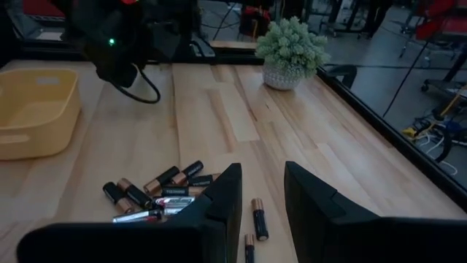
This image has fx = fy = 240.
Suppose a caption reads 'the Duracell battery at pixel (114, 193) appears on the right side of the copper-topped battery at pixel (197, 166)'. Is the caption in error?
yes

In which direction, leftward or rightward from the camera, would a sideways sweep of the copper-topped battery at pixel (197, 166) bring it into contact with the Duracell battery at pixel (114, 193)?
leftward

